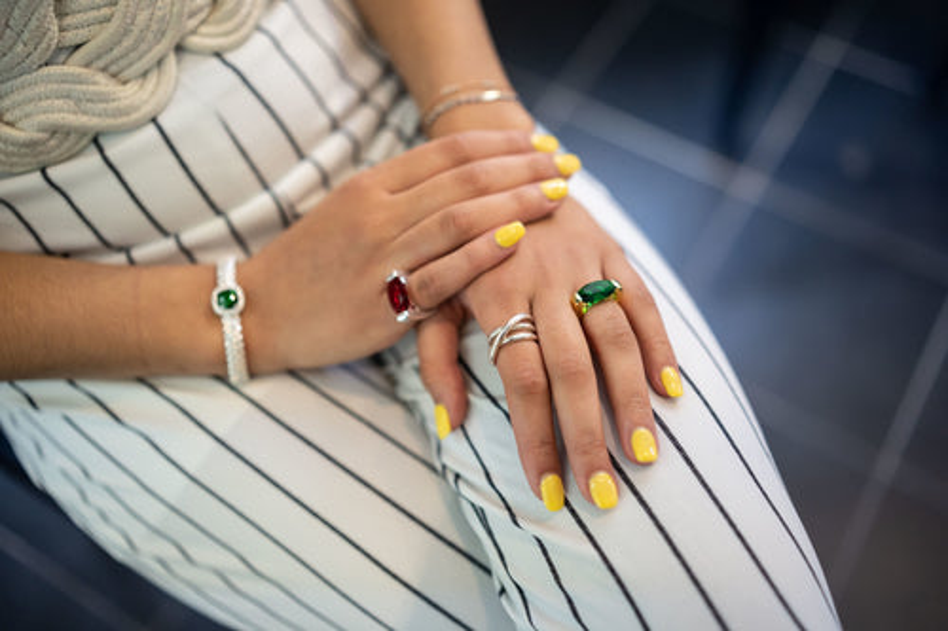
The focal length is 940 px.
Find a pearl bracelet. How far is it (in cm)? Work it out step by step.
Pixel: (230, 319)
Opposite edges: (224, 260), (237, 385)
Apparent span = sqrt((237 - 224)**2 + (385 - 260)**2) = 126 px
Actual span ~ 5.6 cm
Depth = focal length * actual span / apparent span = 940 * 5.6 / 126 = 41.8 cm
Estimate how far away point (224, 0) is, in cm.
41.6
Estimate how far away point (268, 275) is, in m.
0.43
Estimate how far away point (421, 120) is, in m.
0.48
